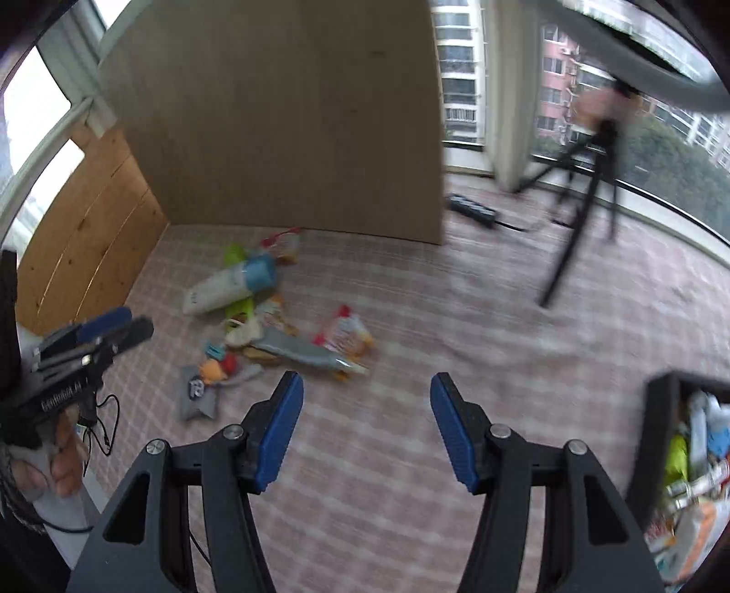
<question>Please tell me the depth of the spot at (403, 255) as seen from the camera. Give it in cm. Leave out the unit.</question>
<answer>30.9</answer>
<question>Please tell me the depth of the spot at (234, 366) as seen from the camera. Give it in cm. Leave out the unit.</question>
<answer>29.1</answer>
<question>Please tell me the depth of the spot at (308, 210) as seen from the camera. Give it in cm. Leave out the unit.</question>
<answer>33.5</answer>
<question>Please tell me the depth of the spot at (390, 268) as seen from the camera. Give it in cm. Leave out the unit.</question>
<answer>30.4</answer>
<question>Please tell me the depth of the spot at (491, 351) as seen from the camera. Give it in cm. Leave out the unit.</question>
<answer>24.0</answer>
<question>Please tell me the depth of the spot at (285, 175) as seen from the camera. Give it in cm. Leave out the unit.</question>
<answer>29.9</answer>
